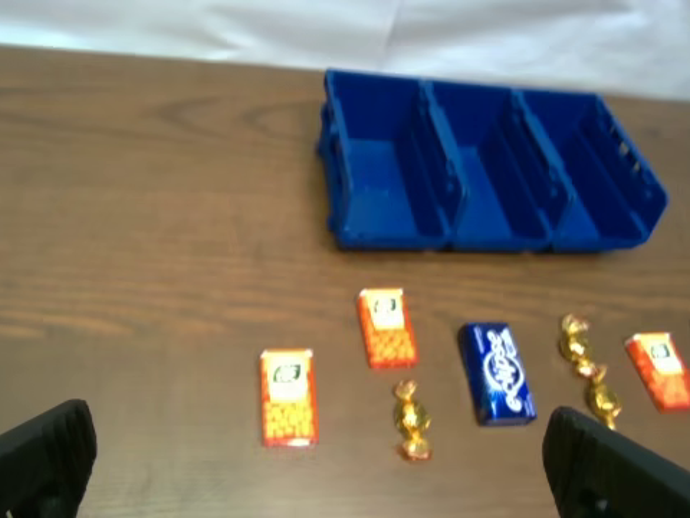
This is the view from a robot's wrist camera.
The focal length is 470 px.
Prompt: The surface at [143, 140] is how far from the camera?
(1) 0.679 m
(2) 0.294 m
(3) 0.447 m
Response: 3

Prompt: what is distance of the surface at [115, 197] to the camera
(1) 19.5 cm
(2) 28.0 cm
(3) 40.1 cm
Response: 3

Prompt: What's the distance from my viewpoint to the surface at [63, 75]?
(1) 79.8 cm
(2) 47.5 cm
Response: 2

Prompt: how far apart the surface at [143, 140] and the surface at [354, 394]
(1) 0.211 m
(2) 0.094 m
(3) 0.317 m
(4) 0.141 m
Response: 3

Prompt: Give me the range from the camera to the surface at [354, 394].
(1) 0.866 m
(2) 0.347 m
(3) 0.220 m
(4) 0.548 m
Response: 2

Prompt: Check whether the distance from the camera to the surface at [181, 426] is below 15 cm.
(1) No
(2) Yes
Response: 1

